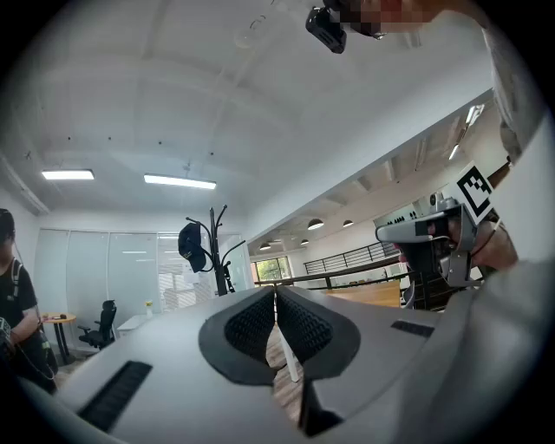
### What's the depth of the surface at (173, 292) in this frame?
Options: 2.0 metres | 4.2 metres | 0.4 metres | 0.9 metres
2.0 metres

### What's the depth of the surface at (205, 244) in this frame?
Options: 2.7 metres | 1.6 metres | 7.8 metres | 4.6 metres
2.7 metres

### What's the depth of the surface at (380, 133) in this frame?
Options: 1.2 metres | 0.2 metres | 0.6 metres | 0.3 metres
1.2 metres

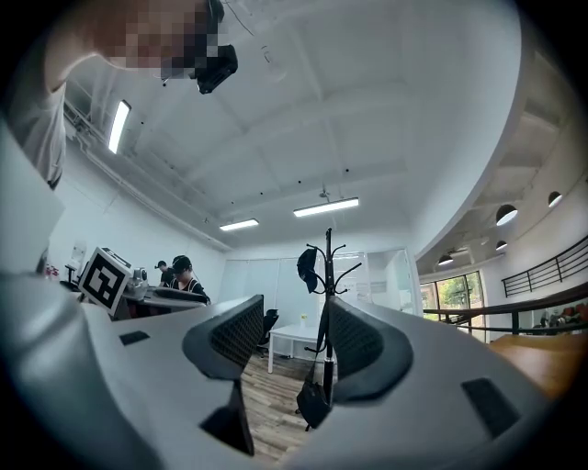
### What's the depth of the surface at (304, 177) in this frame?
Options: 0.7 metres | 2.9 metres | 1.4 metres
2.9 metres

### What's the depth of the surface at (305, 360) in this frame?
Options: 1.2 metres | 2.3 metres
2.3 metres

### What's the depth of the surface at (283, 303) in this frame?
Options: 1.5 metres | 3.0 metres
3.0 metres

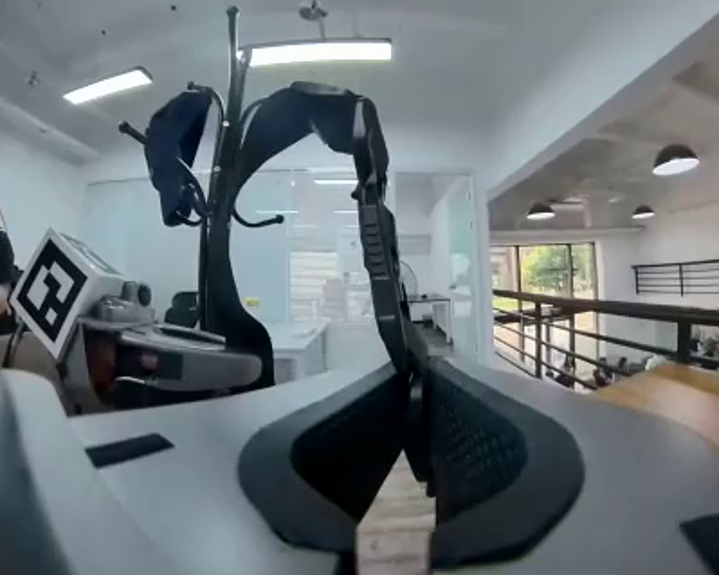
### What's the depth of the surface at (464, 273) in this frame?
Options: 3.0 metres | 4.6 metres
3.0 metres

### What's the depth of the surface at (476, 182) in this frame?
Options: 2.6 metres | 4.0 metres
2.6 metres

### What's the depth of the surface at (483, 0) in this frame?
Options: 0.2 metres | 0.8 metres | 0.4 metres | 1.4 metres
1.4 metres

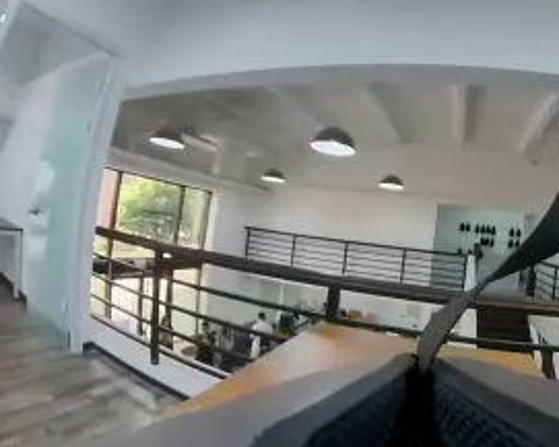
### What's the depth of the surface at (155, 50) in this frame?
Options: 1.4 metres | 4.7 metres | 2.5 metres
2.5 metres

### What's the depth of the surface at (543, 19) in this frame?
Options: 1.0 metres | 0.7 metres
1.0 metres

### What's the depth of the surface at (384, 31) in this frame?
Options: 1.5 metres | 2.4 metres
1.5 metres

